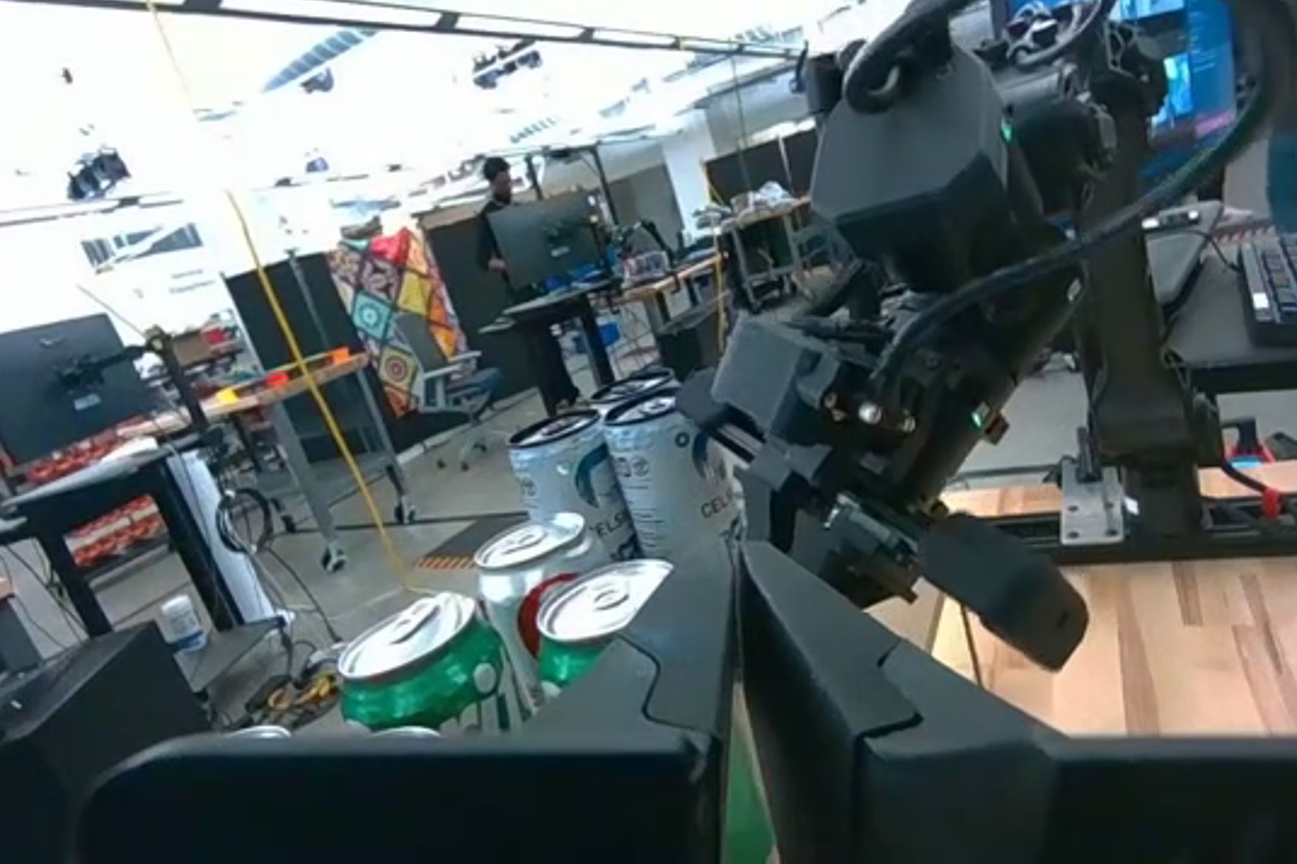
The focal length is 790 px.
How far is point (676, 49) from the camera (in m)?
5.255
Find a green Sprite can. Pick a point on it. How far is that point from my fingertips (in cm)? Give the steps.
Where the fingertips would meet: pixel (735, 572), depth ~ 11.0 cm
Green Sprite can: pixel (422, 669), depth ~ 28.4 cm
Ahead = object depth - fingertip depth = 28.4 - 11.0 = 17.4 cm
Right of the fingertips ~ -9.7 cm
Down from the fingertips ~ 6.6 cm
Total distance = sqrt(ahead**2 + right**2 + down**2) = sqrt(17.4**2 + (-9.7)**2 + 6.6**2) = 21.0 cm
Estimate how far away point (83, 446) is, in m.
2.742
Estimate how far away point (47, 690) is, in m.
1.971
